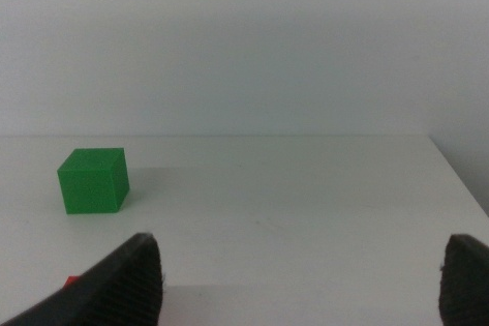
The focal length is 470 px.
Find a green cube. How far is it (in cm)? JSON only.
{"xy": [92, 181], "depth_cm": 46.4}
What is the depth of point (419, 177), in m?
0.55
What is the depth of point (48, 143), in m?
0.64
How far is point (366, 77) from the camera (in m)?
0.63
